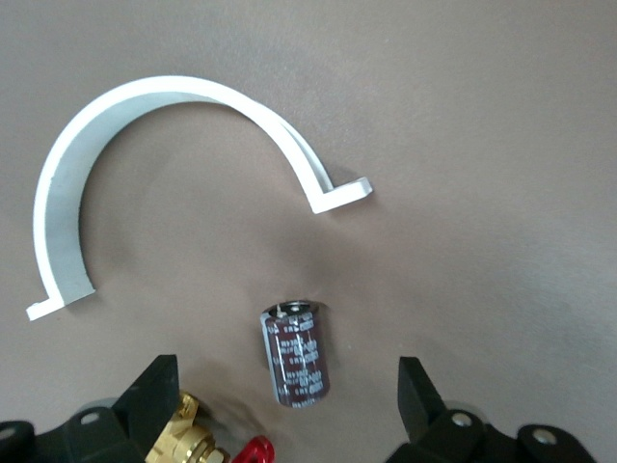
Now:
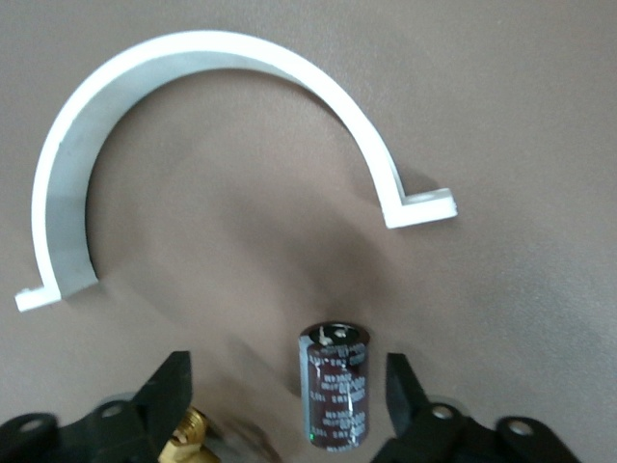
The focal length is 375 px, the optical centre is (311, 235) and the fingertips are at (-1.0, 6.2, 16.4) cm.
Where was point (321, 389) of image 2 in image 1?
[280, 353]
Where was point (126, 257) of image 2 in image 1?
[116, 267]
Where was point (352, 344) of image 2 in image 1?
[301, 313]
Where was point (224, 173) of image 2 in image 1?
[187, 187]
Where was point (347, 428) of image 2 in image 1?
[306, 385]
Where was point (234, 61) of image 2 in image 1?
[182, 97]
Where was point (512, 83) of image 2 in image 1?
[405, 86]
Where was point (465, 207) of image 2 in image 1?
[383, 190]
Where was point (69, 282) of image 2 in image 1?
[71, 293]
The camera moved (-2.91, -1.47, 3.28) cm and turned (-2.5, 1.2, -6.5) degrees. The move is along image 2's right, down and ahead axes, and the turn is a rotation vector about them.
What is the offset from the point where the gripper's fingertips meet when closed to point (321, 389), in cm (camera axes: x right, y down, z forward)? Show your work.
In image 1: (280, 353)
Lens distortion: small
With the camera's turn undone = (280, 353) rotated by (2.5, -1.2, 6.5) degrees = (260, 331)
Disparity in x = 260 - 321 = -61 px
Pixels from centre = 260 - 311 = -51 px
Depth = (focal length * move right - pixels from centre * move ahead) / disparity = (375 * (-2.91) - (-51) * 3.28) / (-61) = (-1091.25 - (-167.28)) / (-61) = -923.97 / (-61) = 15.1 cm
Right of the camera = (x - centre x) * depth / focal length = (321 - 311) * 15.1 / 375 = 0.4 cm
Down from the camera = (y - centre y) * depth / focal length = (389 - 235) * 15.1 / 375 = 6.2 cm
From the fingertips = (right, down, depth) - fingertips = (0.4, 6.2, 15.1) - (-1.0, 6.2, 16.4) = (1.4, 0.0, -1.3) cm
Would closing now pinch that exact spot? yes
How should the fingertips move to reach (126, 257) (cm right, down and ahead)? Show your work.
In image 1: (116, 267)
Lens distortion: small
With the camera's turn undone = (116, 267) rotated by (2.5, -1.2, 6.5) degrees = (105, 228)
Disparity in y = 228 - 257 = -29 px
Pixels from centre = 228 - 235 = -7 px
Depth = (focal length * move down - pixels from centre * move ahead) / disparity = (375 * (-1.47) - (-7) * 3.28) / (-29) = (-551.25 - (-22.96)) / (-29) = -528.29 / (-29) = 18.2 cm
Right of the camera = (x - centre x) * depth / focal length = (126 - 311) * 18.2 / 375 = -9.0 cm
Down from the camera = (y - centre y) * depth / focal length = (257 - 235) * 18.2 / 375 = 1.1 cm
From the fingertips = (right, down, depth) - fingertips = (-9.0, 1.1, 18.2) - (-1.0, 6.2, 16.4) = (-8.0, -5.1, 1.8) cm
Would closing now pinch that exact spot? no
